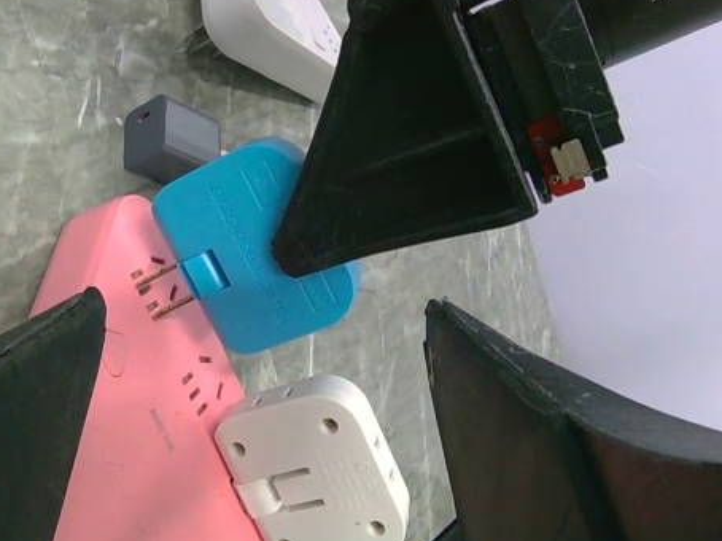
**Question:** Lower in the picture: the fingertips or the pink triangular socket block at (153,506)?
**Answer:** The pink triangular socket block at (153,506) is lower in the picture.

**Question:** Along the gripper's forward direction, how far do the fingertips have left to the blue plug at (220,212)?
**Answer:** Looking down the gripper's axis, the fingertips are behind the blue plug at (220,212) by 52 millimeters.

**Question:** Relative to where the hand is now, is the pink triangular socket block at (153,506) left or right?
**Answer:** To reach the pink triangular socket block at (153,506), the hand has to go left.

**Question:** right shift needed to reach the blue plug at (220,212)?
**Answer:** no

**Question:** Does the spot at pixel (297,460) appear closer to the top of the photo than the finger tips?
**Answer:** No.

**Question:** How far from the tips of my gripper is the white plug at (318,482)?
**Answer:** The white plug at (318,482) is located 93 millimeters from the end effector's fingertips.

